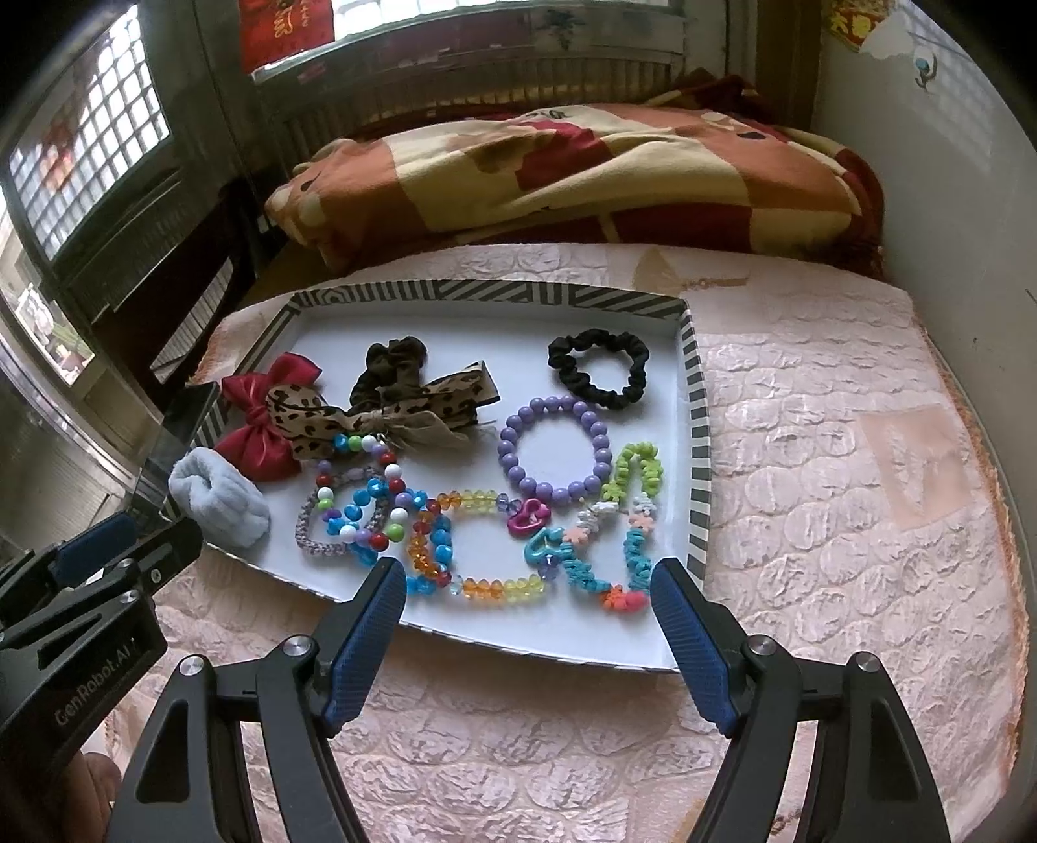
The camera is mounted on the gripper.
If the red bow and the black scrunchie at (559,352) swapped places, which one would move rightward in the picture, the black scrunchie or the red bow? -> the red bow
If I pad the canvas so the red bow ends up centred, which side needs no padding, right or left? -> right
